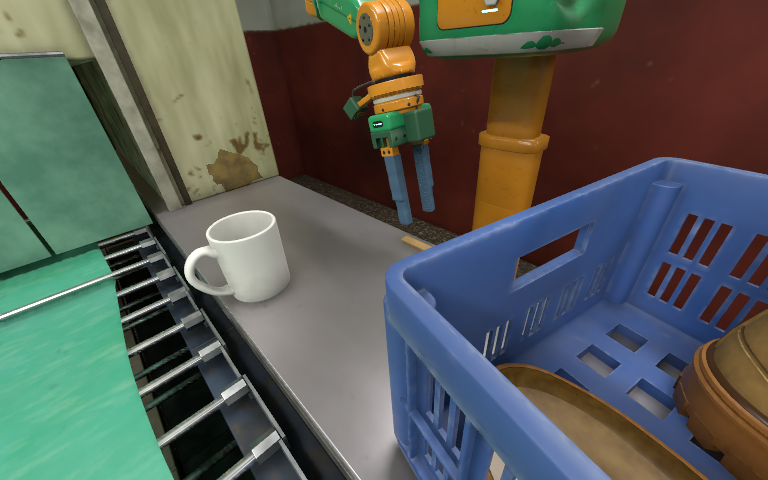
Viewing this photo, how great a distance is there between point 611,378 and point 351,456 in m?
0.230

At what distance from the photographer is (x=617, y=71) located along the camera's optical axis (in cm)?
108.1

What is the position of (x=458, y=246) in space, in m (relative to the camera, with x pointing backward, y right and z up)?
(-0.171, 0.042, -0.004)

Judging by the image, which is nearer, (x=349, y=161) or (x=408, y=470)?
(x=408, y=470)

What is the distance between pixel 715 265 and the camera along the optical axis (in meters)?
0.261

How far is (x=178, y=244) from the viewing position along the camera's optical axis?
1.749 feet

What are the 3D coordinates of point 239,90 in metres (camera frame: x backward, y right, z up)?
(-0.669, -0.317, 0.328)

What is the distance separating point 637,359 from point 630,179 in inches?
6.51

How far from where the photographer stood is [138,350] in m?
0.381

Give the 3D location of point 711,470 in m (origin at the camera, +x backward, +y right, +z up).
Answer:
(-0.206, 0.221, -0.156)

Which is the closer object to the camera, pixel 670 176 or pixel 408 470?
pixel 408 470

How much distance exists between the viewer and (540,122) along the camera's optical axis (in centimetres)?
67.1

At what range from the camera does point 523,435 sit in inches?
3.49

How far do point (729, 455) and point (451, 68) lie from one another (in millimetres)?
1656

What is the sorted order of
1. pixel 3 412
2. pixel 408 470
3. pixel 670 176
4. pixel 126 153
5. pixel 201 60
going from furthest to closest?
1. pixel 126 153
2. pixel 201 60
3. pixel 3 412
4. pixel 670 176
5. pixel 408 470

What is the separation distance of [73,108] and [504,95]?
803 millimetres

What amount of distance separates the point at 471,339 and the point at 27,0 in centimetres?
74.8

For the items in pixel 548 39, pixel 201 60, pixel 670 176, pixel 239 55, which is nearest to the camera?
pixel 670 176

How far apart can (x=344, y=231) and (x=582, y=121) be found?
1191mm

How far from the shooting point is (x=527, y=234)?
0.657 feet

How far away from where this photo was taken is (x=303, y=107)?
2.614 meters

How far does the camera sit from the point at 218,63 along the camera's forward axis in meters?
0.626

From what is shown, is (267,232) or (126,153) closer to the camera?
(267,232)
